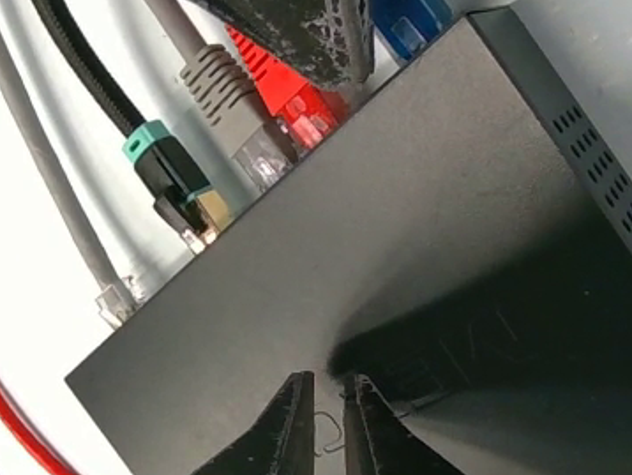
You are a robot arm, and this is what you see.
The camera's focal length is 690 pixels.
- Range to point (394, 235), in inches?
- approx. 5.2 inches
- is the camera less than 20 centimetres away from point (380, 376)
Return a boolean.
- true
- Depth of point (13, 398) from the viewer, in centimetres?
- approx. 27.7 centimetres
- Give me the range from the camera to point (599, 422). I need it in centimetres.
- approx. 12.1 centimetres
